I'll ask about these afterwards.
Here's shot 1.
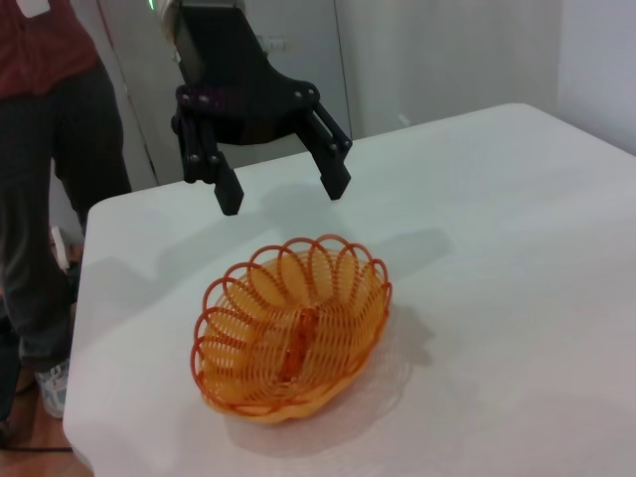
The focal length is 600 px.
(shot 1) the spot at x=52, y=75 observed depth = 116 centimetres
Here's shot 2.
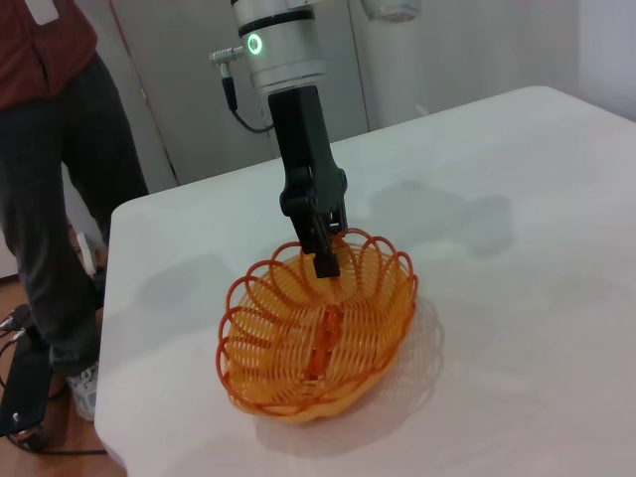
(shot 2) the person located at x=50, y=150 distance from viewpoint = 117 centimetres
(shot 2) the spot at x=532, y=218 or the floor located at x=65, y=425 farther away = The floor located at x=65, y=425
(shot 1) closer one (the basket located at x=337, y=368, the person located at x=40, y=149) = The basket
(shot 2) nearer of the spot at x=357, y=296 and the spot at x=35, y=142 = The spot at x=357, y=296
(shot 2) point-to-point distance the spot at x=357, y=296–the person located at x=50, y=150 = 93 centimetres
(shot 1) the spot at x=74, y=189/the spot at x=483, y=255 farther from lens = The spot at x=74, y=189
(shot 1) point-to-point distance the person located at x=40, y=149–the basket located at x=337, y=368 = 100 centimetres
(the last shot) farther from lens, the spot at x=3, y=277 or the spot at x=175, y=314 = The spot at x=3, y=277
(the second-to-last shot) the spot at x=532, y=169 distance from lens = 67 centimetres
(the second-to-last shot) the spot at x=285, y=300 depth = 48 centimetres
